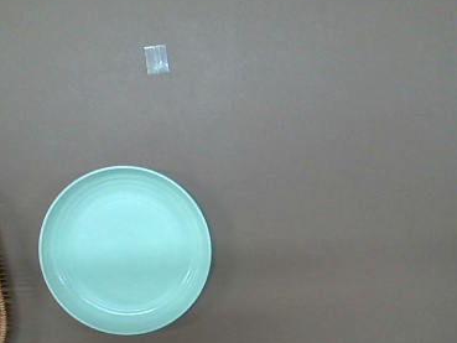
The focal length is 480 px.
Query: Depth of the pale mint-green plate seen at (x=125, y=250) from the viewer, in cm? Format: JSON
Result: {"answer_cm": 57.1}
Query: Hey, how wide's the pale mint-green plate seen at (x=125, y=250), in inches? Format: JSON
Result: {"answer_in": 7.7}
